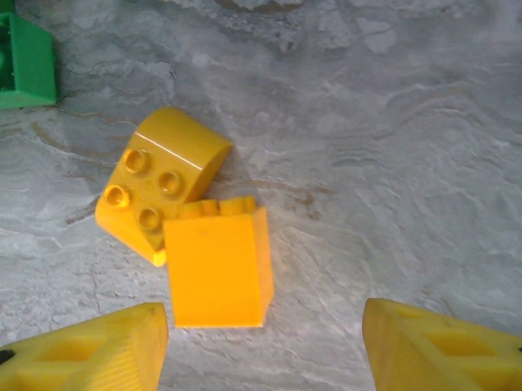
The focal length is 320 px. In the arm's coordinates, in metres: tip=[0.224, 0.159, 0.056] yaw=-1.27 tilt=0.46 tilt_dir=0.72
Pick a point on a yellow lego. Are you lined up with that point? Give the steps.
Yellow lego: at (218, 246)
Where the gripper would land: (285, 276)
Offset right in the image ≈ -0.018 m
Offset up in the image ≈ 0.018 m
Image right, in the arm's axes = (cos(yaw), sin(yaw)) = (cos(-1.27), sin(-1.27)) = (0.296, -0.955)
Image up, in the arm's axes = (-sin(yaw), cos(yaw)) = (0.955, 0.296)
Move = offset right × image right + offset up × image up = -0.018 × (0.296, -0.955) + 0.018 × (0.955, 0.296) = (0.012, 0.023) m
Goal = tip + move = (0.224, 0.159) + (0.012, 0.023) = (0.236, 0.182) m
Length of the move = √(0.012² + 0.023²) = 0.026 m
Lined up (within 0.02 m)? 0.026 ≥ 0.02, so no
